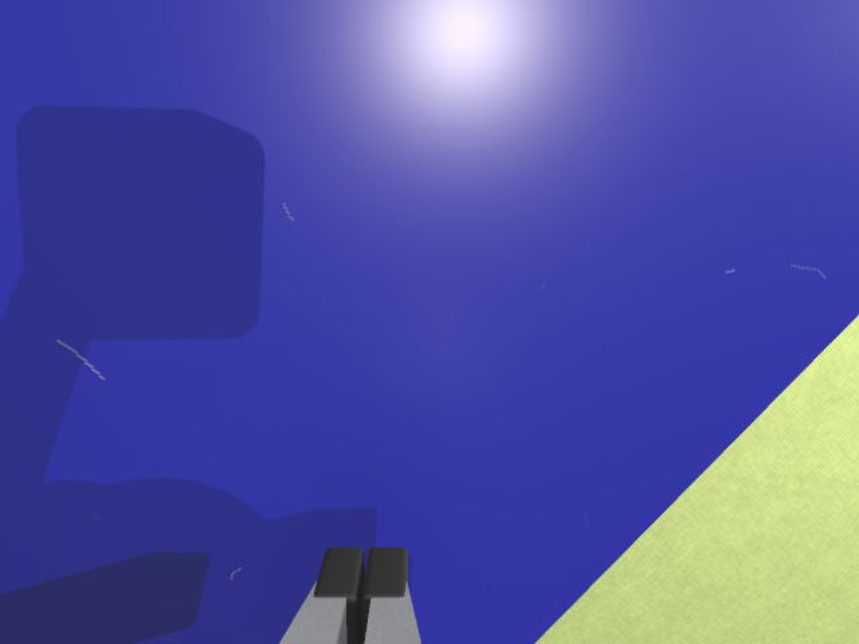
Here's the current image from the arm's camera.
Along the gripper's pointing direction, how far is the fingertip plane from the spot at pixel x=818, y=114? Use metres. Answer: 0.021
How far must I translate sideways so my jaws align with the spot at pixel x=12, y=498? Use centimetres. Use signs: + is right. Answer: -7.7
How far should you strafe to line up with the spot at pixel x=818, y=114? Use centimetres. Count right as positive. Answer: +9.7
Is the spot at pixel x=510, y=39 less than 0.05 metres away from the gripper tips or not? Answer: Nope.
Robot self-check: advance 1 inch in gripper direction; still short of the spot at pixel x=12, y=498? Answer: Nope.
